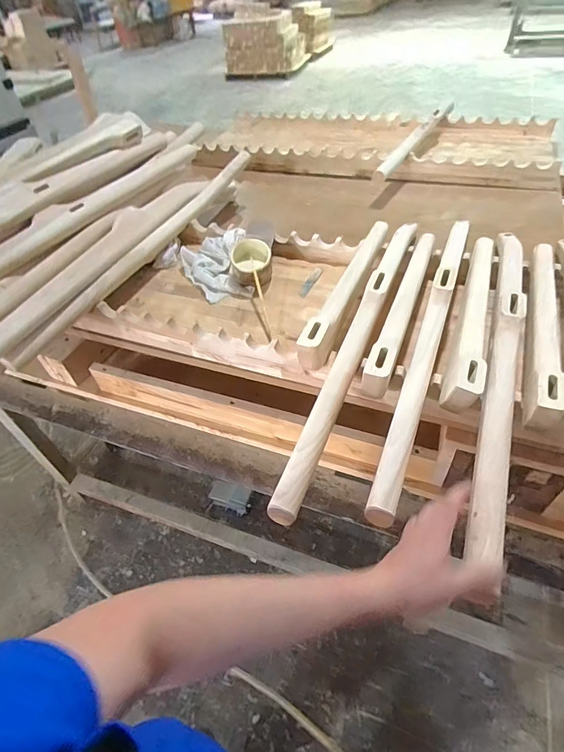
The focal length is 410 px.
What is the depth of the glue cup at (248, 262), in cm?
83.7
